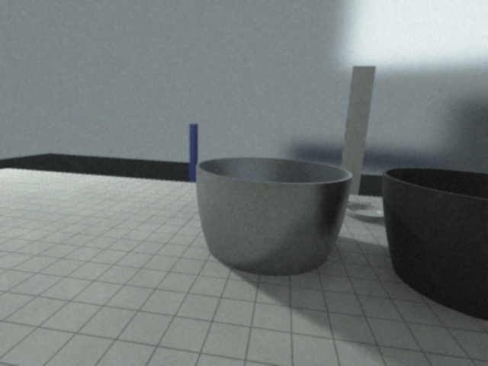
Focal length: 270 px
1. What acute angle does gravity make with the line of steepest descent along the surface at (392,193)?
roughly 7°
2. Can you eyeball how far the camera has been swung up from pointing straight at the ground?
roughly 78°
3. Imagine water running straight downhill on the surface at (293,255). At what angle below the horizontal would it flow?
roughly 76°
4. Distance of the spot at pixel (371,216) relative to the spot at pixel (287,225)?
roughly 20.7 centimetres
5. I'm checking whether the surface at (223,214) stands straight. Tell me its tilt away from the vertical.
roughly 5°
